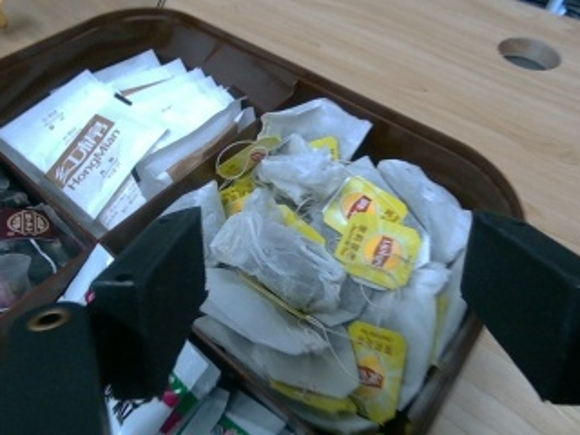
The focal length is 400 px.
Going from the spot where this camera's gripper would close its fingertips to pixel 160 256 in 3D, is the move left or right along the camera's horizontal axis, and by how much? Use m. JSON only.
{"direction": "left", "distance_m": 0.034}

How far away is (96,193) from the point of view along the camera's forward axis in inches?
7.59

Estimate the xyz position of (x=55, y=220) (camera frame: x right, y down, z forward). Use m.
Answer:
(-0.103, 0.001, 0.173)

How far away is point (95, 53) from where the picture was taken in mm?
235

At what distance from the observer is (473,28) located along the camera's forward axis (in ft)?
1.142

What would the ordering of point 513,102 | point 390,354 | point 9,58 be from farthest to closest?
point 513,102 > point 9,58 > point 390,354

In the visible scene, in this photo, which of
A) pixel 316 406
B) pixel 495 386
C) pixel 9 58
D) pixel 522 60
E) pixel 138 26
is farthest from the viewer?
pixel 522 60

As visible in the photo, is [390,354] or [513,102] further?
[513,102]

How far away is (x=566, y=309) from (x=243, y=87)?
211 mm

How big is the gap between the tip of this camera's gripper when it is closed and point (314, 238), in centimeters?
6.1

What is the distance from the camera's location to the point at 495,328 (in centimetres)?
8.5

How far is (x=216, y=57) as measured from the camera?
23.4 cm

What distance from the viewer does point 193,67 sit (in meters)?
0.254

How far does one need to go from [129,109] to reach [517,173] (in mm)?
234

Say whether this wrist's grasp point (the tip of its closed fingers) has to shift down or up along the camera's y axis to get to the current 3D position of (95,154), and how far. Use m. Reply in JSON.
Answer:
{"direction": "up", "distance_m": 0.039}

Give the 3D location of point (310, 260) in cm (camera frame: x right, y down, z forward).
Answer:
(0.8, 1.6, 15.0)

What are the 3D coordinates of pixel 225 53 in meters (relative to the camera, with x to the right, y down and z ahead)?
(-0.037, -0.095, 0.227)

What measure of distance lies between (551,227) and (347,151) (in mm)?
130

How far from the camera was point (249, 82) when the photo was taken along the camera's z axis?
0.762 ft

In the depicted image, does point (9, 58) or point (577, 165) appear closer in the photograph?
point (9, 58)

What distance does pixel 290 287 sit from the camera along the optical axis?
0.143m

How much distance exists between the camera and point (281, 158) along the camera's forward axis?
15.9 cm

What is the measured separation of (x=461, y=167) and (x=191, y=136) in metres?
0.121

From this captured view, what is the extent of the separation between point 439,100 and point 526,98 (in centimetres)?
6.6

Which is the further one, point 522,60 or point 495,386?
point 522,60

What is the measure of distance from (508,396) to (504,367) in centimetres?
1.2

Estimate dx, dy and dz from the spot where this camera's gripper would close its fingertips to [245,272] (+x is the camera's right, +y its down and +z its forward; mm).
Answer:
(-27, 14, 34)
